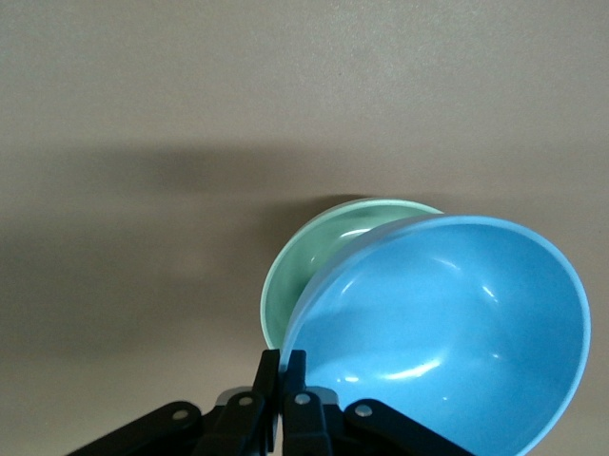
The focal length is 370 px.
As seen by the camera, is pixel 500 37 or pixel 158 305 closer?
pixel 500 37

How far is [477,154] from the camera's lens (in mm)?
237

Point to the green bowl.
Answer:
(304, 275)

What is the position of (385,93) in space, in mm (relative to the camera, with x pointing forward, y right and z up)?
(222, 47, 84)

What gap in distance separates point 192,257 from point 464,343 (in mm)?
177

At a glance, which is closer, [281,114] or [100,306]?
[281,114]

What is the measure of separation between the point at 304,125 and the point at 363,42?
2.27 inches

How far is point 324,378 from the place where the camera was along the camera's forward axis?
0.171 m

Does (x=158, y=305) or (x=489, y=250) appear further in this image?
(x=158, y=305)

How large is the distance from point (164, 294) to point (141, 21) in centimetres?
17.4

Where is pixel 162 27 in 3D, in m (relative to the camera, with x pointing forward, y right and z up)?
(0.205, -0.082, 0.115)

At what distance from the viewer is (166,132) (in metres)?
0.225

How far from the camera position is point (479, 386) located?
0.168 metres

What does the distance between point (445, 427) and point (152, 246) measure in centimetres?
20.4

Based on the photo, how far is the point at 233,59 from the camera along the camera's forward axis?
213 millimetres

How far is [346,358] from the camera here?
0.573 feet

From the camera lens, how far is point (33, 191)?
9.22 inches

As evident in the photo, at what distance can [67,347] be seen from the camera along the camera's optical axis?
0.275 m
